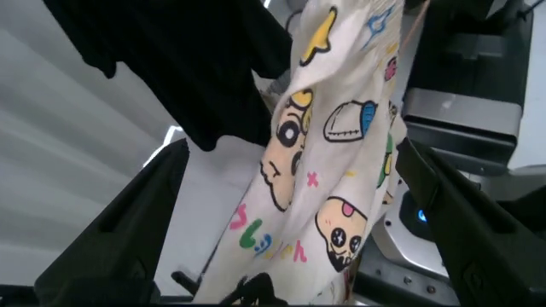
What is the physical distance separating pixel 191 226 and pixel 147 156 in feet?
1.658

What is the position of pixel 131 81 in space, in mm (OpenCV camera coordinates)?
(-678, -358, 1335)

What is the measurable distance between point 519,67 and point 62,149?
1.485 metres

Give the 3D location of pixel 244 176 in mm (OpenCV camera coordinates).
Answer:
(-135, 108, 1382)

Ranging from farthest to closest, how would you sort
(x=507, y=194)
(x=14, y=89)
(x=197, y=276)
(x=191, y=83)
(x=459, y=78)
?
(x=197, y=276) → (x=14, y=89) → (x=191, y=83) → (x=459, y=78) → (x=507, y=194)

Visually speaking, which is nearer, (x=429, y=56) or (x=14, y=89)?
(x=429, y=56)

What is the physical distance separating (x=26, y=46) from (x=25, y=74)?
100 millimetres

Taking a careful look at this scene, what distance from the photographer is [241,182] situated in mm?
1372

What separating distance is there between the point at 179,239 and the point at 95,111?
2.312 feet

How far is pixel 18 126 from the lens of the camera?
40.28 inches

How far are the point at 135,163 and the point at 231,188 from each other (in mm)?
573

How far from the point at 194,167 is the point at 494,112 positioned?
1338 mm

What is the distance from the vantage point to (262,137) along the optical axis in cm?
100.3

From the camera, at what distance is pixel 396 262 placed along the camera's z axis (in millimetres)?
346

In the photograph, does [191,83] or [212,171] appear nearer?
[191,83]

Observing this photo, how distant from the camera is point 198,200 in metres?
1.400

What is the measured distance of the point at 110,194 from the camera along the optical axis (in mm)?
1438

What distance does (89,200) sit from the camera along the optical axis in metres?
1.367

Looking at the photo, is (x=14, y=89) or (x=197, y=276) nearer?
(x=14, y=89)

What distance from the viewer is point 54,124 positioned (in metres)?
1.121

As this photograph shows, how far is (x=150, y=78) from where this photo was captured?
0.688 m

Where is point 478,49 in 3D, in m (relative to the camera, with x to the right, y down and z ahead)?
(0.327, -0.169, 0.435)

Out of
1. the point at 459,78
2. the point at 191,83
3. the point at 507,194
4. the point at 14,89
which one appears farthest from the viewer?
the point at 14,89
